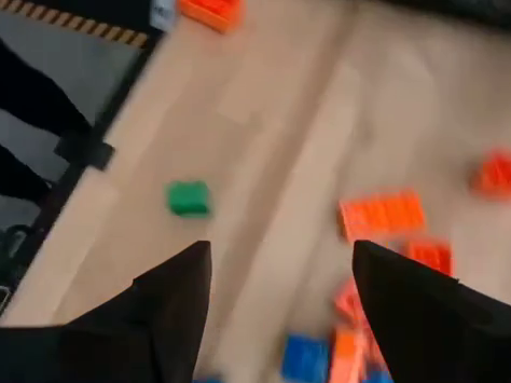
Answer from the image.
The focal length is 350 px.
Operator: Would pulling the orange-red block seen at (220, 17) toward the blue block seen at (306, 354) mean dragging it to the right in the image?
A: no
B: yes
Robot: B
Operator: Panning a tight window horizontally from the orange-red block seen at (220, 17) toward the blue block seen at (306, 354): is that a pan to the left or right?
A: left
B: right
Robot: B
